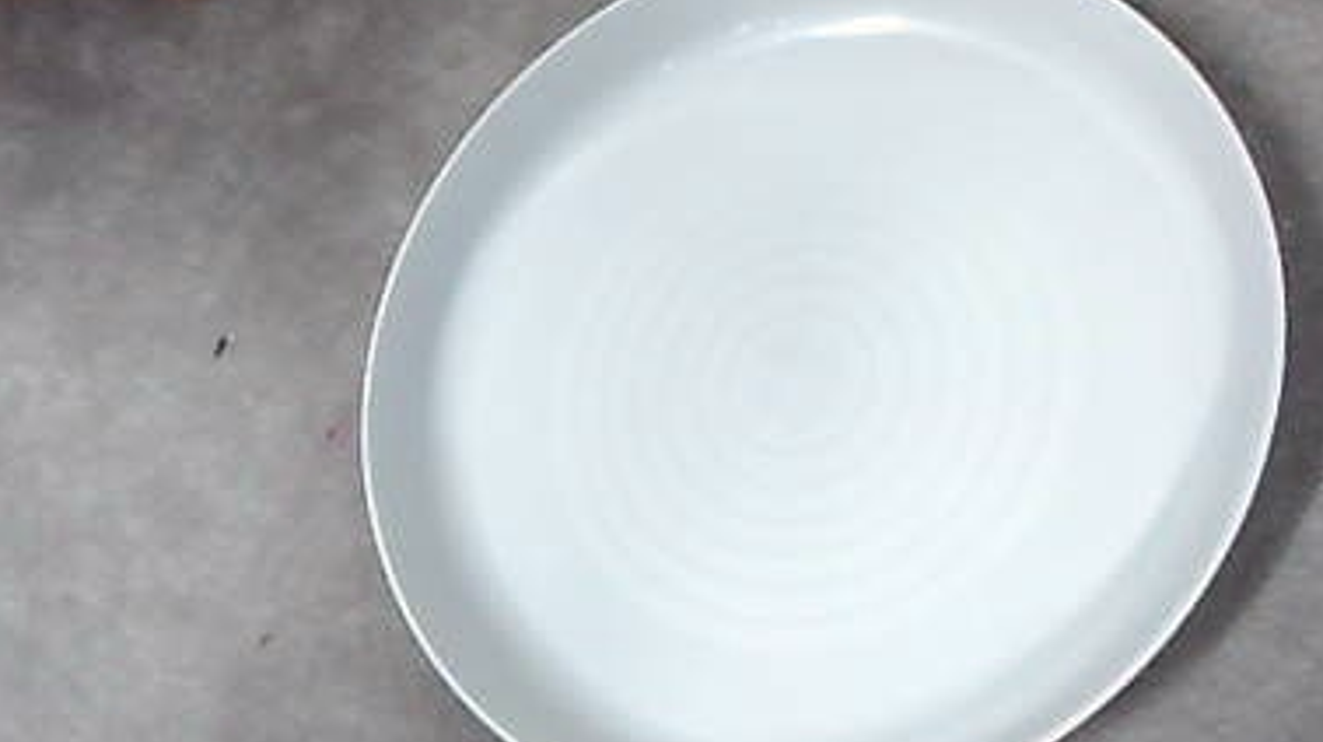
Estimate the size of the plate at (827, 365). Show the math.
Physical span ≈ 18.4 cm
Edge pixels: (482, 720), (1165, 37)
Span in the image = √((1165 − 482)² + (720 − 37)²) = 966 px
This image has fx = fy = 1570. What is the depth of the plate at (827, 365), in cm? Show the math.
Depth = focal length × physical span ÷ span in the image = 1570 × 18.4 ÷ 966 = 29.9 cm
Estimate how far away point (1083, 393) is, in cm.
29.7
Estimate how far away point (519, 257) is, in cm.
35.4
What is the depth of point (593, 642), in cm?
32.3
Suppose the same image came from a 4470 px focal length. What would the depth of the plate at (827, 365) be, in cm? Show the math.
Depth = focal length × physical span ÷ span in the image = 4470 × 18.4 ÷ 966 = 85.1 cm
